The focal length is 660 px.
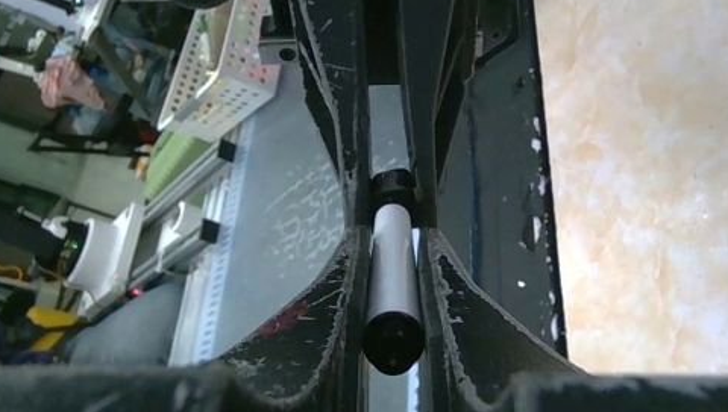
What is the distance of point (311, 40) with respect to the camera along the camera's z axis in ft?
0.594

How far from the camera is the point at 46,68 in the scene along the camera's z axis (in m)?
3.284

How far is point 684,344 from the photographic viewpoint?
30.8cm

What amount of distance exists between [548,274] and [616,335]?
6.1cm

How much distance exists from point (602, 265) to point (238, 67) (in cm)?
59.4

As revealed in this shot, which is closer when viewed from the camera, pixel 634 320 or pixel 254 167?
pixel 634 320

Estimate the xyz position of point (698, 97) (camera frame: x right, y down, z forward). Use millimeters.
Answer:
(183, -59, 340)

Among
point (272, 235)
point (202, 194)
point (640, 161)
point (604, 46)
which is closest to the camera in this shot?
point (640, 161)

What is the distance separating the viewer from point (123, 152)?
357.8 centimetres

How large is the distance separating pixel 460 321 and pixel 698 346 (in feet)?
0.851

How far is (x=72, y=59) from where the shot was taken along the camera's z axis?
10.765 feet

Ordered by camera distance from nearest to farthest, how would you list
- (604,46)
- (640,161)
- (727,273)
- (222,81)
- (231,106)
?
(727,273) → (640,161) → (604,46) → (222,81) → (231,106)

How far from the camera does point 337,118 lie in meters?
0.178

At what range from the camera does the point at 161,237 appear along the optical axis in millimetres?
1039

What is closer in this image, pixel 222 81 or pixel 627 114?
pixel 627 114

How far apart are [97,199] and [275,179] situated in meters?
3.865

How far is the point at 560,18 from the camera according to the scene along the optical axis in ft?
1.493

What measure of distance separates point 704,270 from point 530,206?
0.128 meters

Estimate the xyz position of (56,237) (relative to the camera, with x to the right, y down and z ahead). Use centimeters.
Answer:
(-46.4, 4.5, 104.1)

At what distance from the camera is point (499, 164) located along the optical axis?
0.456m

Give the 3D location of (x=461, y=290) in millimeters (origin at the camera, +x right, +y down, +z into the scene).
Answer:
(16, 13, 105)

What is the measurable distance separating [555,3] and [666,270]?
0.228 meters

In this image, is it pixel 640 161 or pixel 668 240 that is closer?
pixel 668 240
